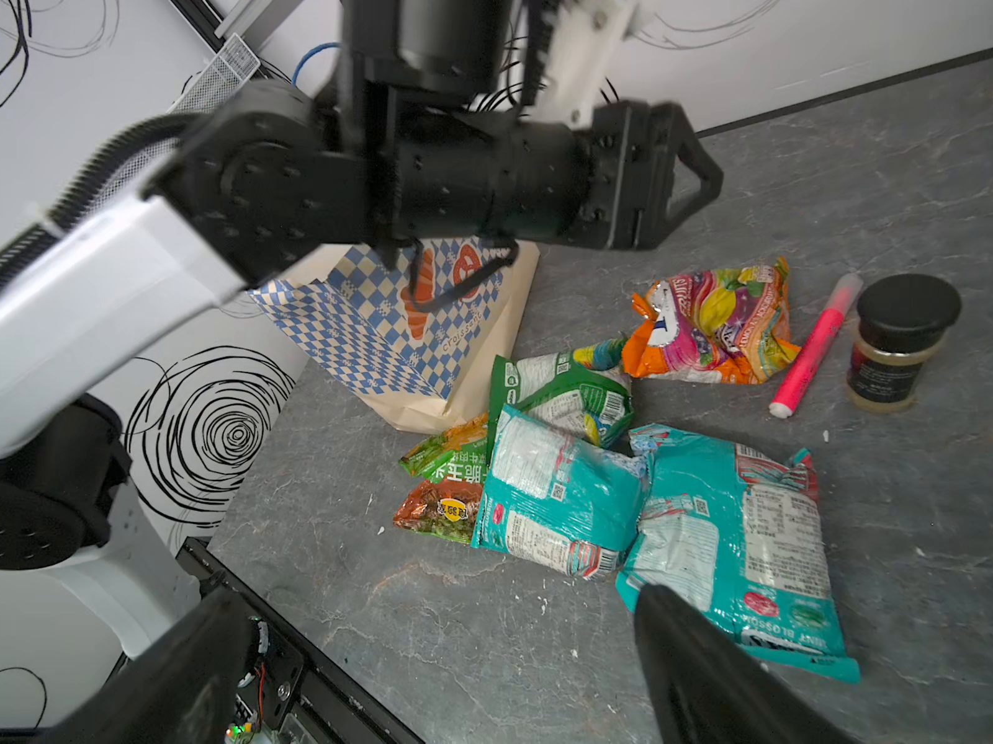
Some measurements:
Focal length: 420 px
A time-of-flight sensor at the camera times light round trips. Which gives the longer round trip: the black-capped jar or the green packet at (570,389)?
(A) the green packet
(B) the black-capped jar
A
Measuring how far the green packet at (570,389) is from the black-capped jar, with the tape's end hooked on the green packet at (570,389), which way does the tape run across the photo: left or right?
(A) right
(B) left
A
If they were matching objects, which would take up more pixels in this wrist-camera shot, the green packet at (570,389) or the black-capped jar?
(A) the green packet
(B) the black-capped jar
B
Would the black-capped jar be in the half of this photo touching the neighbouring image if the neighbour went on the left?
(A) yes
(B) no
B
